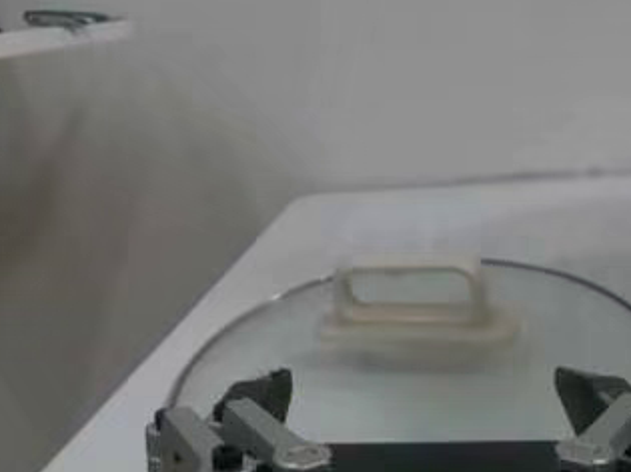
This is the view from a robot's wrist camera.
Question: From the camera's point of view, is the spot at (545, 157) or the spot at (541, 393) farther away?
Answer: the spot at (545, 157)

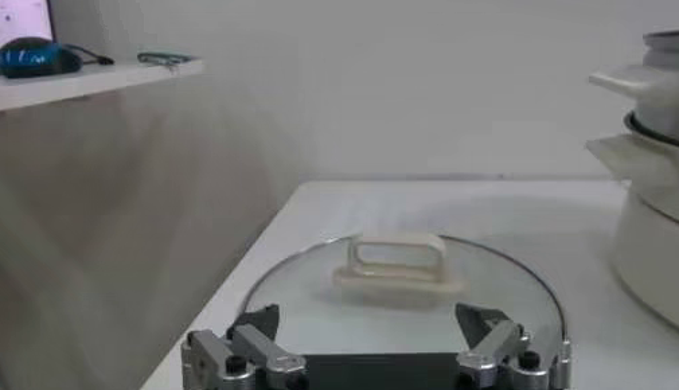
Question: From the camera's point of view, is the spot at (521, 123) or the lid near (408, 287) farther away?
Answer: the spot at (521, 123)

